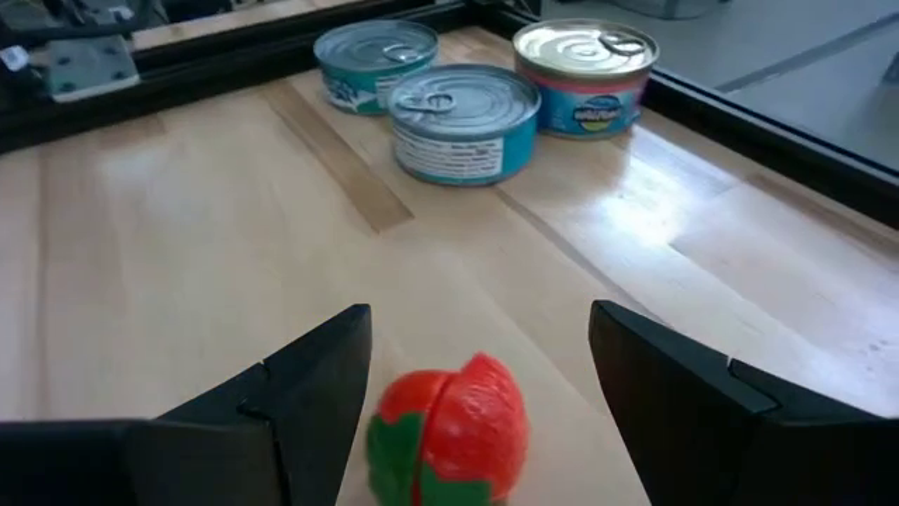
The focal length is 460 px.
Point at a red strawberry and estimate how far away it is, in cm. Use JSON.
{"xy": [450, 430], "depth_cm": 11.5}
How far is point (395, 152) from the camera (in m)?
0.272
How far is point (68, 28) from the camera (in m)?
0.312
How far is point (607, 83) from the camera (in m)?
0.255
